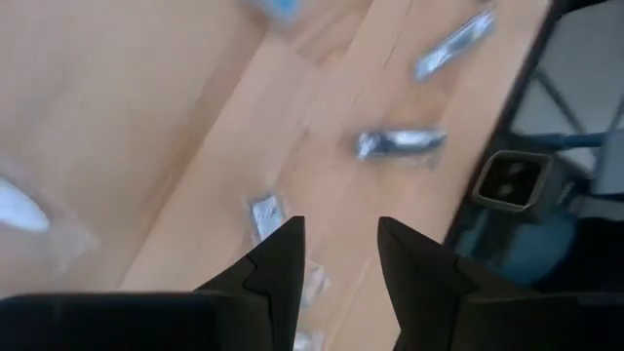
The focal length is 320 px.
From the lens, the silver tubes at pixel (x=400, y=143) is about 21.4 centimetres away.
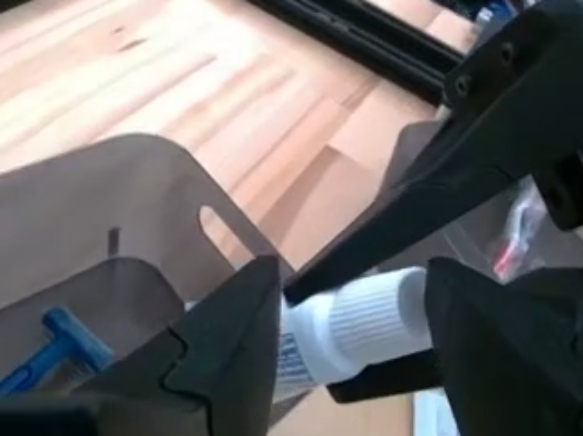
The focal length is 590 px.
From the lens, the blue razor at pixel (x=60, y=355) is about 25.8 centimetres away.
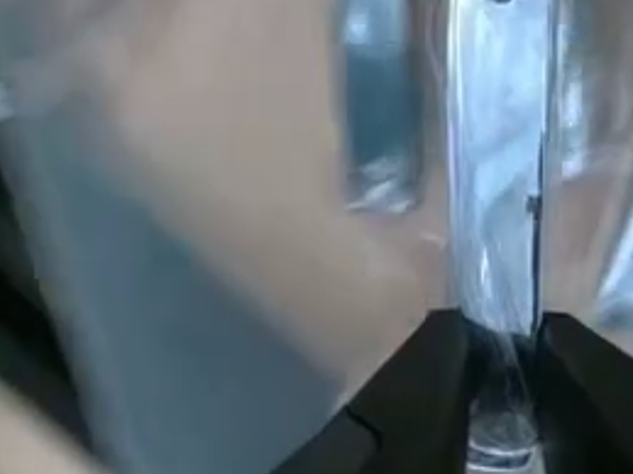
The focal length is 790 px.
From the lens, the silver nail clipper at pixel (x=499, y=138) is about 10.7 centimetres away.
